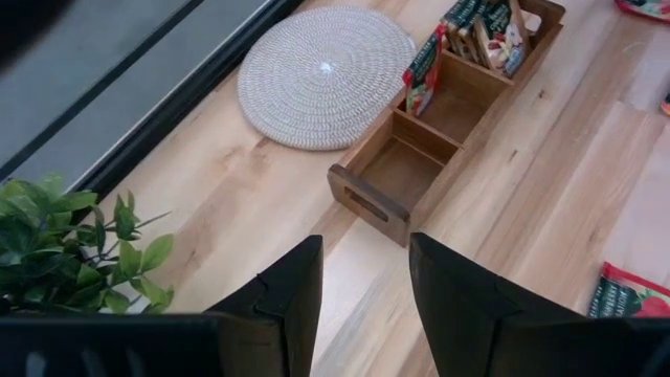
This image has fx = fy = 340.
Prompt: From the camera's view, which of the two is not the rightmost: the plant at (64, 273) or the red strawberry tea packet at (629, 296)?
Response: The plant.

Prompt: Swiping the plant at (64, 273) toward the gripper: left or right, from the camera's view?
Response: Right.

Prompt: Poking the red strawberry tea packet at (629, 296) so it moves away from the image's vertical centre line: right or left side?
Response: Left.

